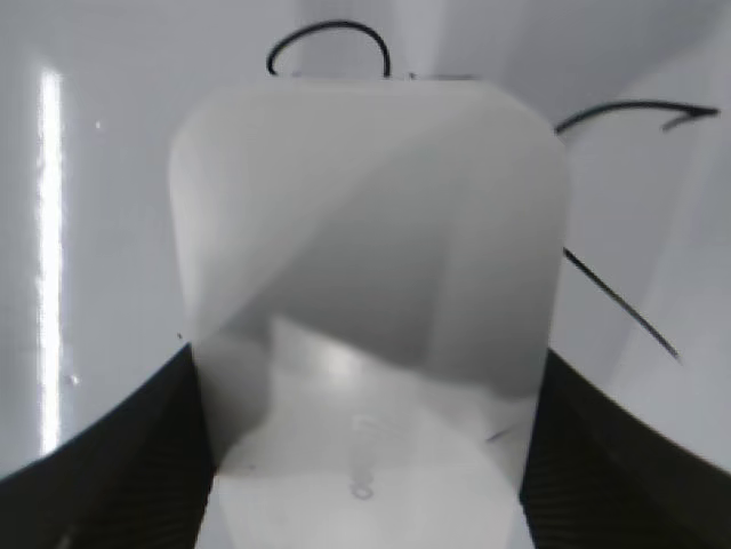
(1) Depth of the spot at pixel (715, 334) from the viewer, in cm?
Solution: Approximately 17.3 centimeters.
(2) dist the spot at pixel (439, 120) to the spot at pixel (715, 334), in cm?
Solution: Straight line: 14.0 centimeters.
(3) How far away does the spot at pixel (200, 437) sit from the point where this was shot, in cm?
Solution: The spot at pixel (200, 437) sits about 10.0 centimeters away.
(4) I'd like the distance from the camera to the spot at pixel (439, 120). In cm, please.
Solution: Roughly 8.0 centimeters.
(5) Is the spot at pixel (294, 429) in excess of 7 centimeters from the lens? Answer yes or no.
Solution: Yes
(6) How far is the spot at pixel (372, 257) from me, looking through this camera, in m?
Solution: The depth is 0.086 meters.
